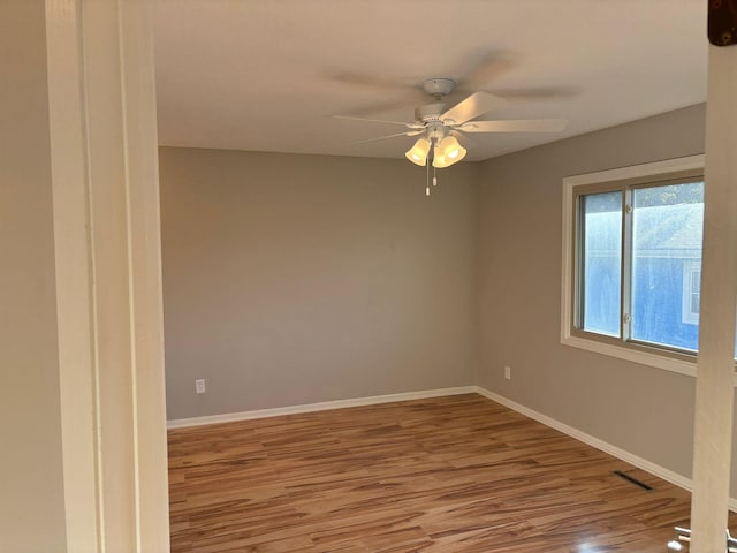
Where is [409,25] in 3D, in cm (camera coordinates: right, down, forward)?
(16, -98, 196)

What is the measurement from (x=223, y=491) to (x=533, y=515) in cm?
195

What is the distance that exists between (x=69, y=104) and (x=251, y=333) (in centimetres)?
425

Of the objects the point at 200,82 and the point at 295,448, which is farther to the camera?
the point at 295,448

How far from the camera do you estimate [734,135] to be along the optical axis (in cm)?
60

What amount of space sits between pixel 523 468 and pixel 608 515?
711 millimetres

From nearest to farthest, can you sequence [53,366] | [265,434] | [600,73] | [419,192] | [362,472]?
[53,366] < [600,73] < [362,472] < [265,434] < [419,192]

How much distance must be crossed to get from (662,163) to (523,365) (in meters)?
2.21

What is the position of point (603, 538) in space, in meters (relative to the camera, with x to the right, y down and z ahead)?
(1.28, 1.43, 2.72)

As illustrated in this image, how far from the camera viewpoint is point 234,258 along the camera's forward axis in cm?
461

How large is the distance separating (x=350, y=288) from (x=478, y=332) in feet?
5.02

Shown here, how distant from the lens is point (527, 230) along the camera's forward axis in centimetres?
465

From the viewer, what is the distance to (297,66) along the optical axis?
239 centimetres

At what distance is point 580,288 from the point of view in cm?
418

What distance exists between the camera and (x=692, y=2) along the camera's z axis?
1770mm

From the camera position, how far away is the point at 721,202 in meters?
0.62

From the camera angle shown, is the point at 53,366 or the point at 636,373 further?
the point at 636,373

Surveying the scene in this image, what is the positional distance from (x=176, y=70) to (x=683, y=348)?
3.48m

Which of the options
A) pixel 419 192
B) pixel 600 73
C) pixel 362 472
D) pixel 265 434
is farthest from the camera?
pixel 419 192

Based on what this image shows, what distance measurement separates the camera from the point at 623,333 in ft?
12.3

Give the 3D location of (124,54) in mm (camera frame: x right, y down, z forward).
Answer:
(-287, -262, 590)

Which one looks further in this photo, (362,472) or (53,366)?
(362,472)

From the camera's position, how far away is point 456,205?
17.5 ft
